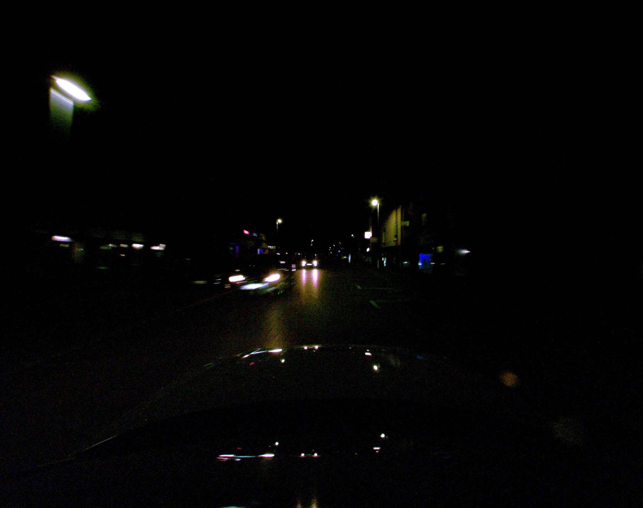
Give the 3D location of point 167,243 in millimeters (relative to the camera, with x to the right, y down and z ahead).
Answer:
(-12082, -673, 18354)

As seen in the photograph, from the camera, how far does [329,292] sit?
32.4 ft

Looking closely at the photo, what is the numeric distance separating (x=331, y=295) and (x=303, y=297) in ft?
3.59

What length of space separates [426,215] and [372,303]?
1035 centimetres

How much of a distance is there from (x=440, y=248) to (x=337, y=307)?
899cm

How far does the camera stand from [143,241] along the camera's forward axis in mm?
16252

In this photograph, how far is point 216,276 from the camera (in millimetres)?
10246

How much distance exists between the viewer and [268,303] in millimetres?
7870

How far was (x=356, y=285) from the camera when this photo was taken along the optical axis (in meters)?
11.8

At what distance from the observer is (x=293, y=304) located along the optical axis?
301 inches

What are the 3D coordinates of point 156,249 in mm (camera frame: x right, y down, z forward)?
(-14738, -254, 20977)

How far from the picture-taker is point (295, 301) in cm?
808

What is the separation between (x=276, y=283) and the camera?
9.21 metres

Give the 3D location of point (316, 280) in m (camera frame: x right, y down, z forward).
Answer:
(-0.61, 1.70, 14.79)

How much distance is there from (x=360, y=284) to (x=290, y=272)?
12.6 ft

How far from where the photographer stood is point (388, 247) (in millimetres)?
23943

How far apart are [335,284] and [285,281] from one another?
3.47 metres

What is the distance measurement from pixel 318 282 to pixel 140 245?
12.5m
